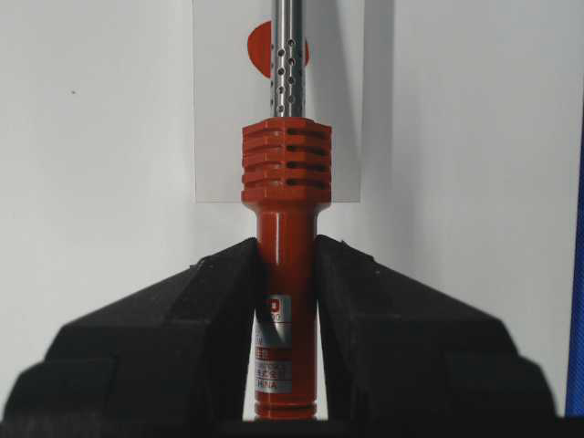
<question>I need the actual distance from point column 175, row 337 to point column 405, row 157, not the on-screen one.</question>
<answer>16.0 cm</answer>
<question>Depth to point column 130, row 67, please.</question>
<answer>21.3 cm</answer>
<question>Where along the depth axis is point column 233, row 26, counting from the camera?</question>
<answer>19.3 cm</answer>
<question>Not the pixel distance, the real one: how far is point column 339, row 250 from point column 233, row 26?</question>
<answer>9.5 cm</answer>
